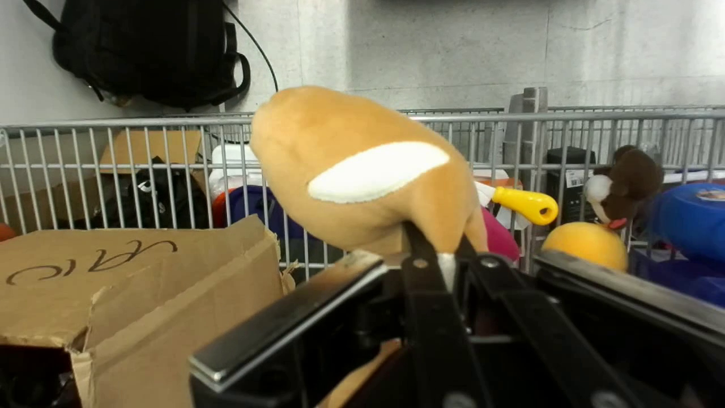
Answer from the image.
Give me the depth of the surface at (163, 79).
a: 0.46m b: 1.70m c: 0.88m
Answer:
c
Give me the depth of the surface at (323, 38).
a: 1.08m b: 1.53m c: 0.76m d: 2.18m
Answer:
a
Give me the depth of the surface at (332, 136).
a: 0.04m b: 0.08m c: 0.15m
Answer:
c
